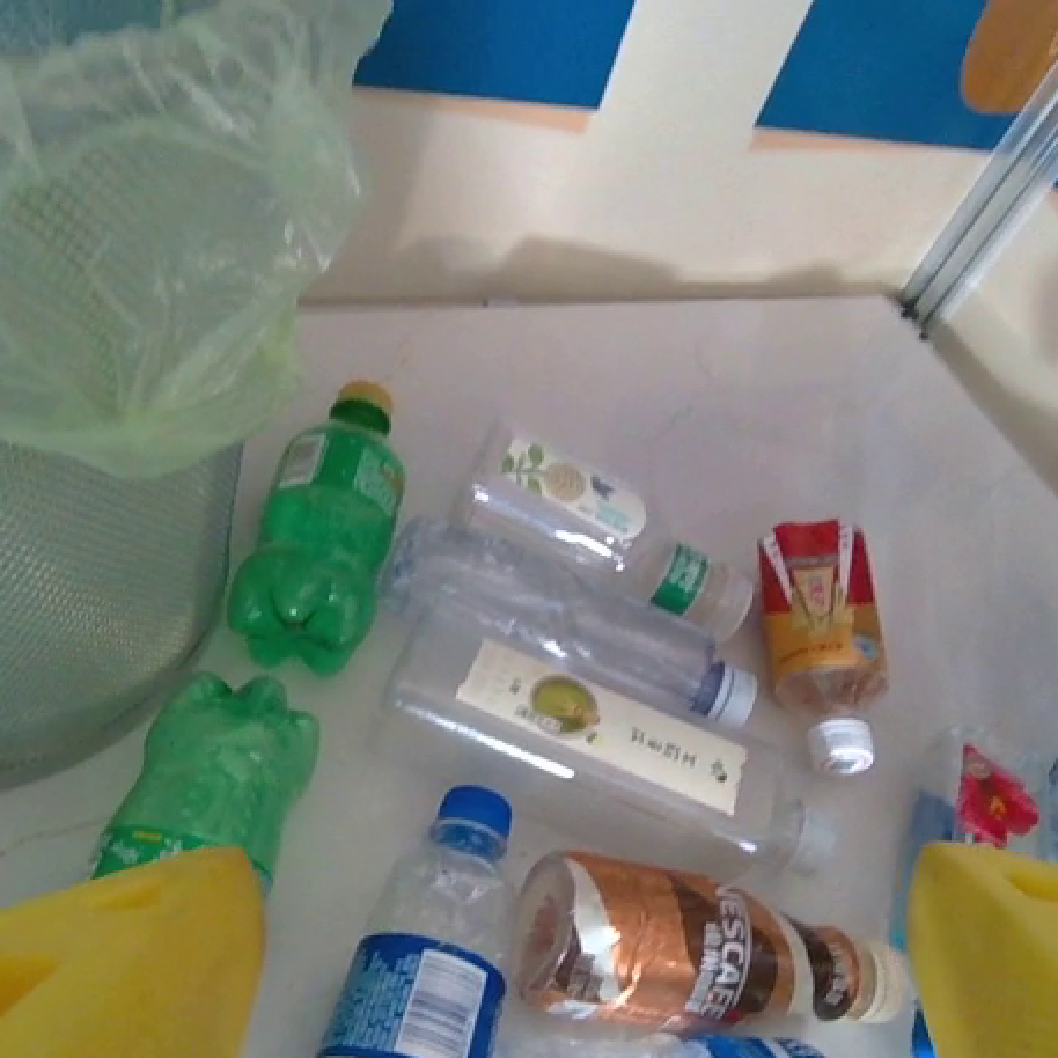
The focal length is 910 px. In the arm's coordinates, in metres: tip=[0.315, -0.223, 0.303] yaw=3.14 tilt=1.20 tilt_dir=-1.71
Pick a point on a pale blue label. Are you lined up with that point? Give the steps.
Pale blue label: pixel (420, 1001)
Spot straight below the gripper: below the image
Error right in the image ~ 0.020 m
Error up in the image ~ 0.051 m
Image right, in the arm's axes = (cos(yaw), sin(yaw)) = (cos(3.14), sin(3.14)) = (-1.000, 0.002)
Image up, in the arm's axes = (-sin(yaw), cos(yaw)) = (-0.002, -1.000)
Move = error right * image right + error up * image up = 0.020 * (-1.000, 0.002) + 0.051 * (-0.002, -1.000) = (-0.020, -0.051) m
Goal = tip + move = (0.315, -0.223) + (-0.020, -0.051) = (0.295, -0.274) m
Length of the move = sqrt((-0.020)**2 + (-0.051)**2) = 0.055 m
Lined up (within 0.02 m)? 0.055 >= 0.02, so no
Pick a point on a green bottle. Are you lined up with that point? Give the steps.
Green bottle: pixel (230, 753)
Spot straight below the gripper: below the image
Error right in the image ~ -0.057 m
Error up in the image ~ 0.128 m
Image right, in the arm's axes = (cos(yaw), sin(yaw)) = (cos(3.14), sin(3.14)) = (-1.000, 0.002)
Image up, in the arm's axes = (-sin(yaw), cos(yaw)) = (-0.002, -1.000)
Move = error right * image right + error up * image up = -0.057 * (-1.000, 0.002) + 0.128 * (-0.002, -1.000) = (0.057, -0.128) m
Goal = tip + move = (0.315, -0.223) + (0.057, -0.128) = (0.372, -0.351) m
Length of the move = sqrt(0.057**2 + (-0.128)**2) = 0.140 m
Lined up (within 0.02 m)? 0.140 >= 0.02, so no
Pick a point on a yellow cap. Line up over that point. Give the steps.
Yellow cap: pixel (359, 392)
Spot straight below the gripper: below the image
Error right in the image ~ -0.043 m
Error up in the image ~ 0.339 m
Image right, in the arm's axes = (cos(yaw), sin(yaw)) = (cos(3.14), sin(3.14)) = (-1.000, 0.002)
Image up, in the arm's axes = (-sin(yaw), cos(yaw)) = (-0.002, -1.000)
Move = error right * image right + error up * image up = -0.043 * (-1.000, 0.002) + 0.339 * (-0.002, -1.000) = (0.042, -0.339) m
Goal = tip + move = (0.315, -0.223) + (0.042, -0.339) = (0.357, -0.562) m
Length of the move = sqrt(0.042**2 + (-0.339)**2) = 0.342 m
Lined up already (within 0.02 m)? 0.342 >= 0.02, so no
